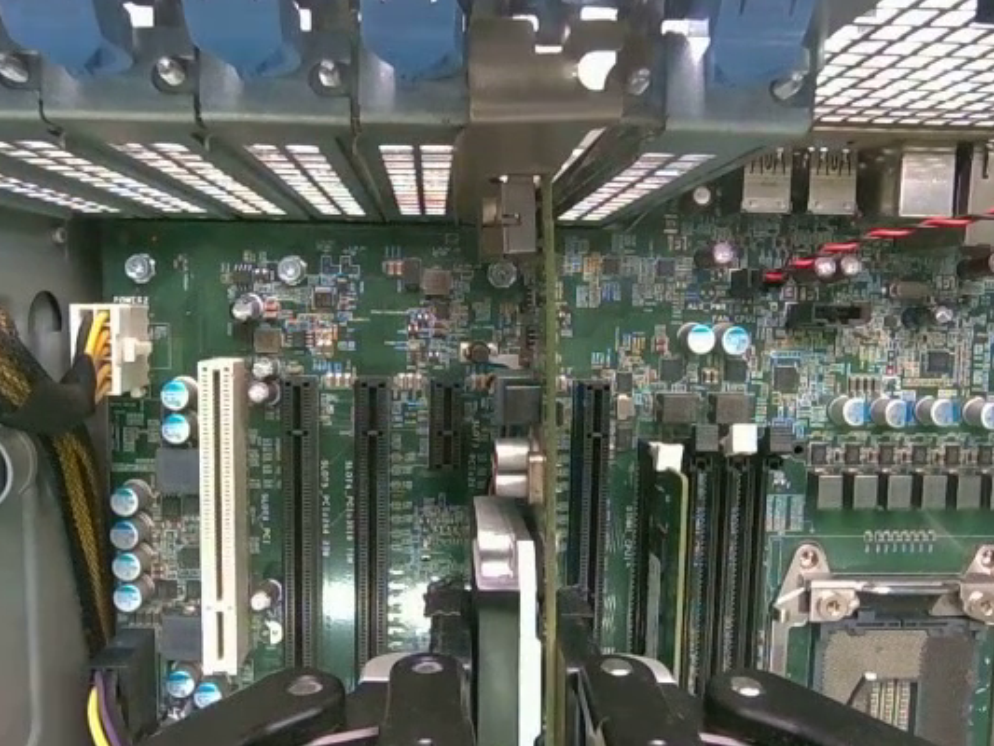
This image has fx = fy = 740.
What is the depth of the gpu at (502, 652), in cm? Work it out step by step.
Real size ~ 1.2 cm
Edge pixels: (473, 653), (538, 652)
Apparent size = sqrt((538 - 473)**2 + (653 - 652)**2) = 65 px
Distance from the camera = focal length * real size / apparent size = 740 * 1.2 / 65 = 13.7 cm
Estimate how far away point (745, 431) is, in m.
0.194
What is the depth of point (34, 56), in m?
0.093
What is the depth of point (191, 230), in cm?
20.2
